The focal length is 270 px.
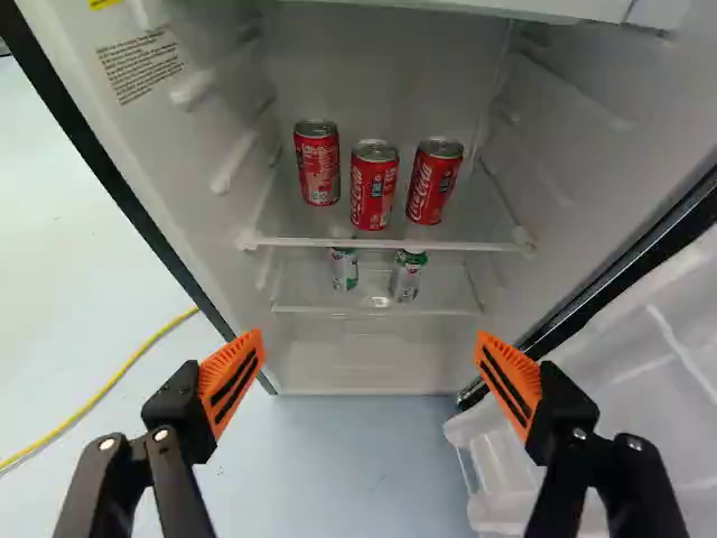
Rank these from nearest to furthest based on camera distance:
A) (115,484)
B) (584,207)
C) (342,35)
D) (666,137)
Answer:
(115,484)
(666,137)
(584,207)
(342,35)

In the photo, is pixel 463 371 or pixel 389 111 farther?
pixel 463 371

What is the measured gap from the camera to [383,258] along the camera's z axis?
20.05 inches

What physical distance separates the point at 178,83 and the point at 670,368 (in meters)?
0.427

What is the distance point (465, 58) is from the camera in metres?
0.418

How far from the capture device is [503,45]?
403 millimetres

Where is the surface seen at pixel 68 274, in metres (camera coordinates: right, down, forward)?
(-0.875, -0.023, 0.748)

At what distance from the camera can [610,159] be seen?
0.835ft

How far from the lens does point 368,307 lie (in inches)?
20.54

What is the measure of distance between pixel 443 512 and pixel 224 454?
427 mm

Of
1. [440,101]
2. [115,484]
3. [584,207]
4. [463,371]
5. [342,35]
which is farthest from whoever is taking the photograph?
[463,371]

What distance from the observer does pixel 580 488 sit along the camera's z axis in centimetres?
8.6

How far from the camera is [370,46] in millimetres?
406

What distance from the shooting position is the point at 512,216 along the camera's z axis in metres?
0.410

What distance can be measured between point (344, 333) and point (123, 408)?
489 millimetres

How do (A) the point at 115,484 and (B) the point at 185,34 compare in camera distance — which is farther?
(B) the point at 185,34

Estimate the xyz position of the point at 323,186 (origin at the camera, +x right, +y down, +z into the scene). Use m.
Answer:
(-0.066, -0.133, 0.374)

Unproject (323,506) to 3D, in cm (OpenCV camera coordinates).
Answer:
(-8.5, 40.5, 47.7)

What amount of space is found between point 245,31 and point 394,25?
212 mm

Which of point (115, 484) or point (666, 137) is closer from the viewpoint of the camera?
point (115, 484)

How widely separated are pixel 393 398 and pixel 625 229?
20.38 inches

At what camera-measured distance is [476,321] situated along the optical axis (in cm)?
52.8

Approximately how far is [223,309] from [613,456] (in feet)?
1.174
